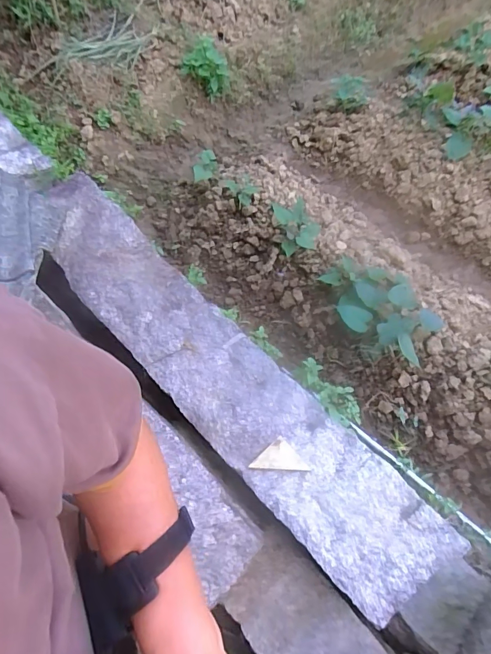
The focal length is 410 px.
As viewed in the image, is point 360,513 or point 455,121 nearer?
point 360,513

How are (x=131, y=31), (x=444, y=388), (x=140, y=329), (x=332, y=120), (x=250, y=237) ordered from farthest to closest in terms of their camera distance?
(x=332, y=120) > (x=131, y=31) > (x=250, y=237) > (x=444, y=388) > (x=140, y=329)

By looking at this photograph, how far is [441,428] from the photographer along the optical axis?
1553 millimetres

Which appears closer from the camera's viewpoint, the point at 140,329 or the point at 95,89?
the point at 140,329

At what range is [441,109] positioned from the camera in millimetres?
2098

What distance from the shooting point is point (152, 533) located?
31.0 cm

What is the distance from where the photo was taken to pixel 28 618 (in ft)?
0.583

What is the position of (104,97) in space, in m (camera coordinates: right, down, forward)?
(-0.708, -1.147, 2.039)

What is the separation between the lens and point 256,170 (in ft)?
7.170

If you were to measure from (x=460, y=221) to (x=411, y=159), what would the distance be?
40.6cm

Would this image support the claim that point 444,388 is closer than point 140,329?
No

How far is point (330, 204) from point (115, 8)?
1.471 metres

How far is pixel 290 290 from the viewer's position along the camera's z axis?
1819 mm

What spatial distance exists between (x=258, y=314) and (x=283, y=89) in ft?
5.231

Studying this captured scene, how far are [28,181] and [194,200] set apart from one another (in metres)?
0.970

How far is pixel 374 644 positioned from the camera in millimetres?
842

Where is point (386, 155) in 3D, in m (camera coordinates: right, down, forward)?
(0.740, -0.898, 2.134)

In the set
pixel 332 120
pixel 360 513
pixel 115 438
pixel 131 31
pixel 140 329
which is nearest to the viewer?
pixel 115 438

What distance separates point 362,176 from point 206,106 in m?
0.948

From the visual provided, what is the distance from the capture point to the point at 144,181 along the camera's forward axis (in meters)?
2.161

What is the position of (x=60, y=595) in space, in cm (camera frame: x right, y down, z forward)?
(-11.5, 16.6, 25.2)

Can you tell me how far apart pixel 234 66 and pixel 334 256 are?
1418 mm

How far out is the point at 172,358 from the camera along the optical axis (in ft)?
3.083
